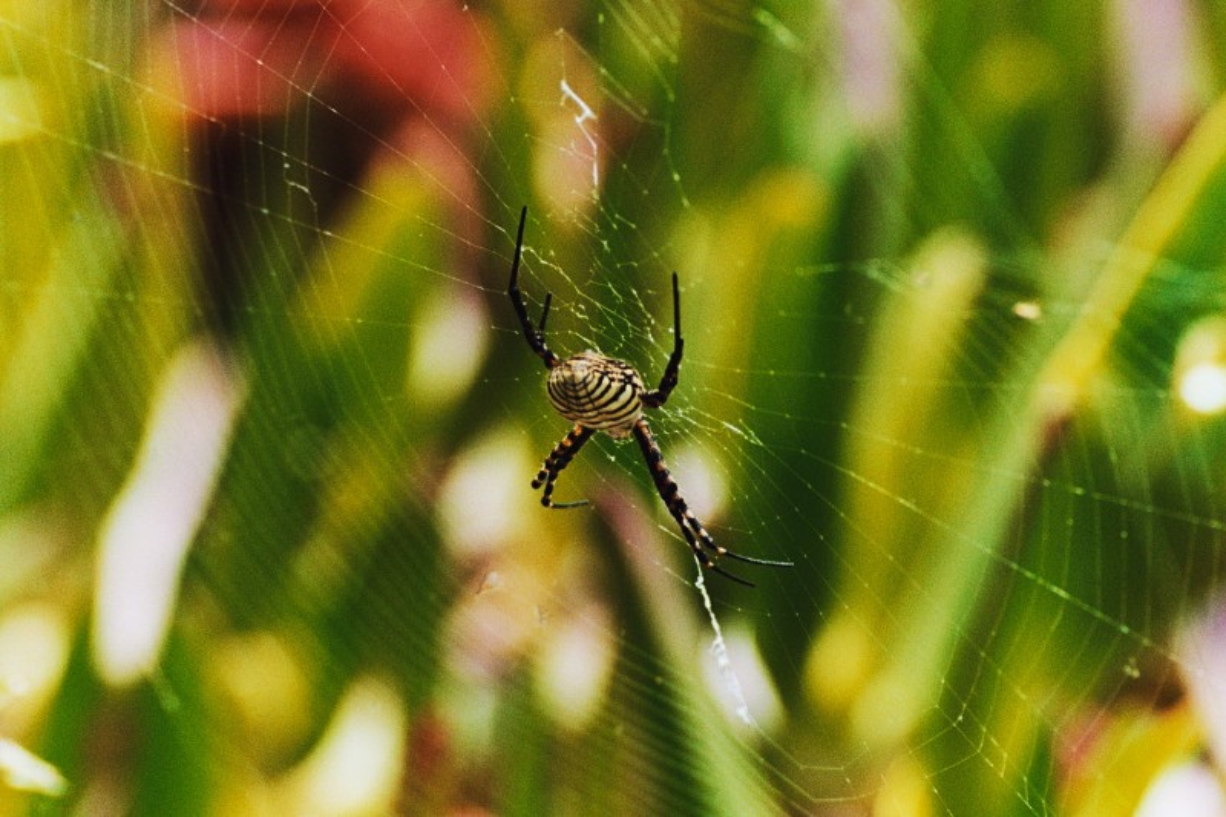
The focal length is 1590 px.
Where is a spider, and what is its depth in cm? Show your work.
Position in the image: (612, 413)
Edges: (520, 213), (747, 584)
Span in the image = sqrt((747 - 520)**2 + (584 - 213)**2) = 435 px
Physical span ~ 5.8 cm
Distance from the camera = focal length * physical span / span in the image = 1590 * 5.8 / 435 = 21.2 cm
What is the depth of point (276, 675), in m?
0.241
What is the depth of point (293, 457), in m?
0.258
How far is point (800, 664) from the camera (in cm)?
22.7
